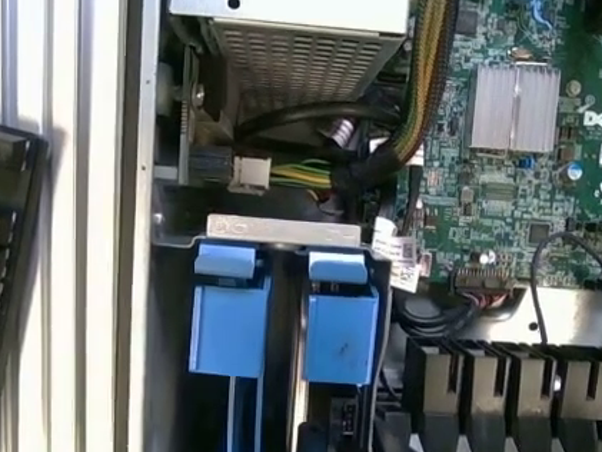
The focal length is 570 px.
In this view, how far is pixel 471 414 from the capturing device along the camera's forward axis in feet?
0.760

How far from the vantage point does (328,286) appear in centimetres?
17.5

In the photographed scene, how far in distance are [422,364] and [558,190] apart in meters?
0.137

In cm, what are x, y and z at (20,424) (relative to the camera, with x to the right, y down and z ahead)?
(-16.7, 11.8, 32.7)

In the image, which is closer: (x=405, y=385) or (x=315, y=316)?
(x=315, y=316)

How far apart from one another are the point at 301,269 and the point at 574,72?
0.707ft

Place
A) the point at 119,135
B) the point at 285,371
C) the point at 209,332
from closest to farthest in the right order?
the point at 209,332 < the point at 285,371 < the point at 119,135

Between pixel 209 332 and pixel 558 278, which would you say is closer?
pixel 209 332

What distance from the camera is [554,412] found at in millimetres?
236

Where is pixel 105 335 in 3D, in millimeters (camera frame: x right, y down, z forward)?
(-114, 64, 324)

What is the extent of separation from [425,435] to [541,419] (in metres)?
0.051

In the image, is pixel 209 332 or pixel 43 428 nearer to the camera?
pixel 209 332

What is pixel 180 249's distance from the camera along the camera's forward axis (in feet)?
0.536

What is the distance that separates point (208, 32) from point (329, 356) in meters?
0.099

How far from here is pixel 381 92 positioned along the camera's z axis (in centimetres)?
29.3

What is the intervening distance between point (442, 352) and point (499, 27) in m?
0.175

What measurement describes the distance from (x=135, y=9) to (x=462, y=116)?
202 mm

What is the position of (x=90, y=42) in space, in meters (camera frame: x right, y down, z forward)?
(-0.115, -0.100, 0.316)

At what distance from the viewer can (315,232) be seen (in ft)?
0.538

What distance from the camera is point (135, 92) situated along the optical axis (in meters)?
0.146

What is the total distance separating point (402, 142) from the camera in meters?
0.229

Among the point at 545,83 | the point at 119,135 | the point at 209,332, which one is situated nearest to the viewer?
the point at 209,332

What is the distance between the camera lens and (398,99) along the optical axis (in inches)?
11.36
